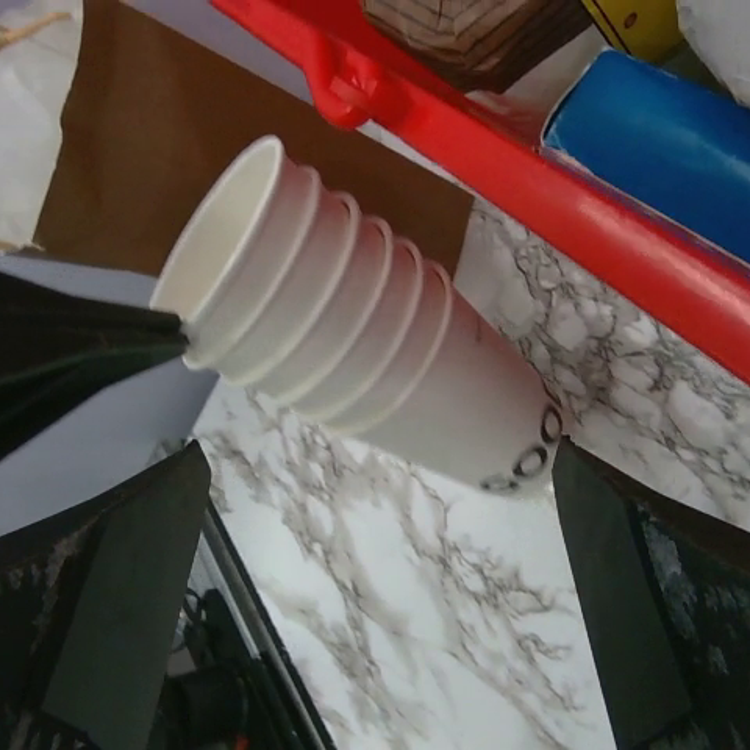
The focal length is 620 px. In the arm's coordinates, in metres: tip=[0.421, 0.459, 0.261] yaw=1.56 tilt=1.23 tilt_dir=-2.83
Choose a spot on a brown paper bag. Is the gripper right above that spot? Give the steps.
Brown paper bag: pixel (161, 110)
Going straight down, the gripper lands at: (697, 489)
Offset right in the image ≈ -0.140 m
Offset up in the image ≈ 0.170 m
Image right, in the arm's axes = (cos(yaw), sin(yaw)) = (cos(1.56), sin(1.56)) = (0.011, 1.000)
Image up, in the arm's axes = (-sin(yaw), cos(yaw)) = (-1.000, 0.011)
Move = offset right × image right + offset up × image up = -0.140 × (0.011, 1.000) + 0.170 × (-1.000, 0.011) = (-0.172, -0.138) m
Target = tip + move = (0.421, 0.459) + (-0.172, -0.138) = (0.249, 0.321) m
Length of the move = √((-0.172)² + (-0.138)²) = 0.221 m
Lined up (within 0.02 m)? 0.221 ≥ 0.02, so no
